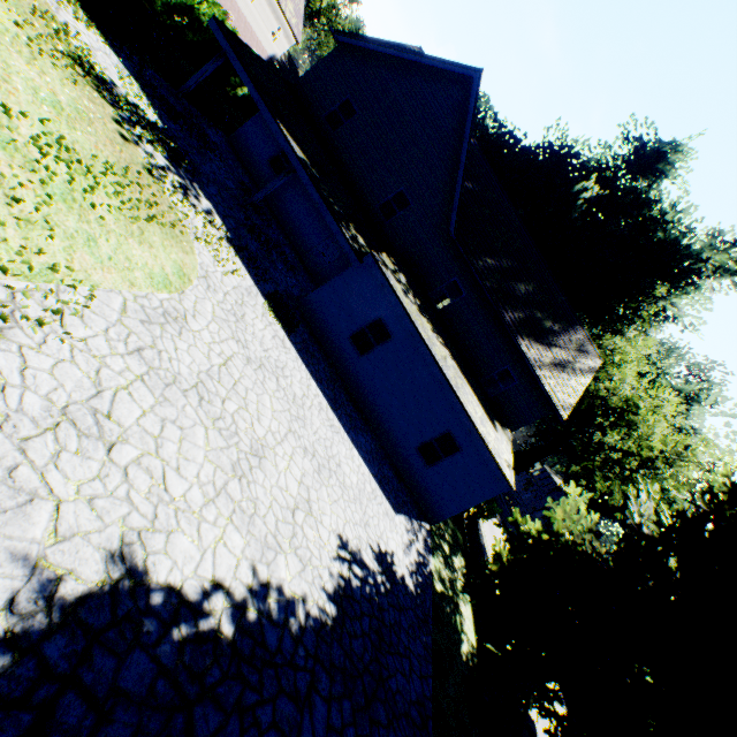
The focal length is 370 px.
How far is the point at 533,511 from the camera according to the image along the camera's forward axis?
66062mm

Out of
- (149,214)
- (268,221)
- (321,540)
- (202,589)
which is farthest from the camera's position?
(268,221)

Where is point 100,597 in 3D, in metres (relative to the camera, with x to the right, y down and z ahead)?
(-2.61, 2.23, 3.60)

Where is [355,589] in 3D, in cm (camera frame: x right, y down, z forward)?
(-27, 450, 752)

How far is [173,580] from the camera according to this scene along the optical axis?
4309mm

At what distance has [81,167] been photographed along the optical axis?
6.86 m

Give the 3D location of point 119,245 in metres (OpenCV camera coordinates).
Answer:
(-4.49, -2.21, 6.64)

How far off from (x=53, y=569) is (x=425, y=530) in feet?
39.2

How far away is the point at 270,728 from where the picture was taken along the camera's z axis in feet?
14.5

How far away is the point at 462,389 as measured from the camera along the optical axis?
1449cm

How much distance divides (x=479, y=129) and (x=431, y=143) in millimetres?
15476

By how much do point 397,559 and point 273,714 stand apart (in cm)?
595

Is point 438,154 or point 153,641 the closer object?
point 153,641

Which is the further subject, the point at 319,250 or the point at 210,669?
the point at 319,250

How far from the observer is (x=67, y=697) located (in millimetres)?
3031

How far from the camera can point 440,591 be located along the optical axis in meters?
11.6

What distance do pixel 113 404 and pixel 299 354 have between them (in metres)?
6.99

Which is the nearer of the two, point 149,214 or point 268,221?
point 149,214

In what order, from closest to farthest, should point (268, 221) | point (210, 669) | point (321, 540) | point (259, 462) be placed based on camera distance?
point (210, 669) < point (259, 462) < point (321, 540) < point (268, 221)

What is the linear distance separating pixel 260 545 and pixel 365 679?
3.10 meters

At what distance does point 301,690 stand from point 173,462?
3.61 meters

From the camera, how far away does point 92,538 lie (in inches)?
150

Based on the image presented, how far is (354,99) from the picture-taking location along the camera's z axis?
57.5ft
